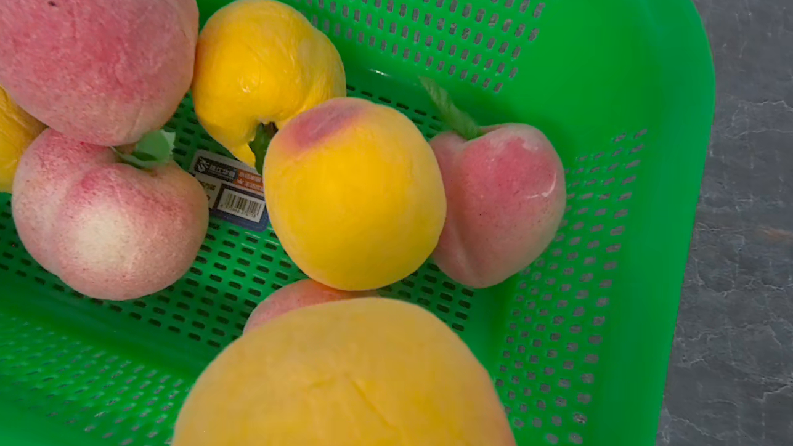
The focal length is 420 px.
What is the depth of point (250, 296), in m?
0.241
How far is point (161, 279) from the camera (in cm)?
19.4
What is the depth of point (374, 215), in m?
0.152
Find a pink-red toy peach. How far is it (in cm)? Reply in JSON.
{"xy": [109, 220], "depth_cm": 17.2}
